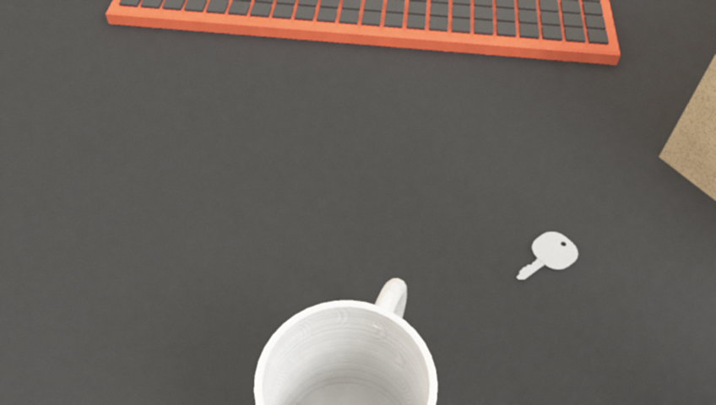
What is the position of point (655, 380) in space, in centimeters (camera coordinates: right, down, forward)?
(17.3, 10.4, 39.2)

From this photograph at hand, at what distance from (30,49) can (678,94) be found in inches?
21.05

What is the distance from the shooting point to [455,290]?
0.427 meters

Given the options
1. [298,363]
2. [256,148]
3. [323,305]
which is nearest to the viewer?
[323,305]

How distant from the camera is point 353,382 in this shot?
1.252 feet

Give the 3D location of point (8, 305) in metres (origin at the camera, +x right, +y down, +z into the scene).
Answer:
(-0.216, 0.063, 0.415)

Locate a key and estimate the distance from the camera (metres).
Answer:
(550, 254), 0.442 metres

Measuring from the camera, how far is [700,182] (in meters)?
0.480

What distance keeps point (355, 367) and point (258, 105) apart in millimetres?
244

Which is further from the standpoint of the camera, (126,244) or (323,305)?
(126,244)

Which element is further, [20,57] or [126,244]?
[20,57]

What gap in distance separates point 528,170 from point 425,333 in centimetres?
15.7

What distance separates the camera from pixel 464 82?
1.797 feet

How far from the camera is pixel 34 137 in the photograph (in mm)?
501

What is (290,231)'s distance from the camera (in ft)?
1.485

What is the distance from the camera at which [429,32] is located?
56.4cm

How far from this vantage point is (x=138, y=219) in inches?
17.97

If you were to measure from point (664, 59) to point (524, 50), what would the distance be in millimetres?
121
